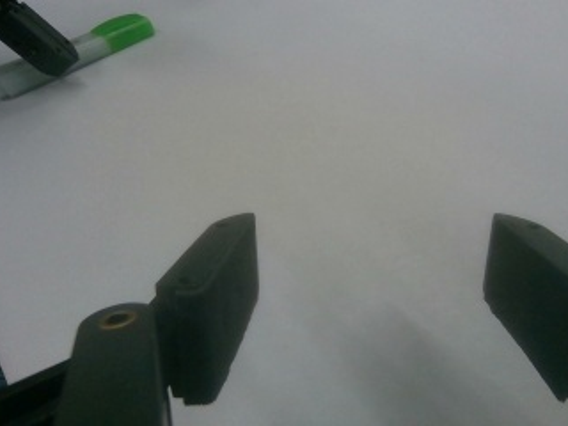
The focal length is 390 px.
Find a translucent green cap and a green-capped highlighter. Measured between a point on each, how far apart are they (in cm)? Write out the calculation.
Translucent green cap: pixel (126, 31), depth ≈ 29.0 cm
Green-capped highlighter: pixel (13, 78), depth ≈ 26.1 cm
Gap in the image plane ≈ 7.7 cm
Depth gap = 29.0 - 26.1 = 2.9 cm
Straight-line distance = √(gap in the image plane² + depth gap²) = √(7.7² + 2.9²) = 8.2 cm
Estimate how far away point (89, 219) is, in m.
0.187
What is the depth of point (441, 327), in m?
0.145
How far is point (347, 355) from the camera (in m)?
0.140
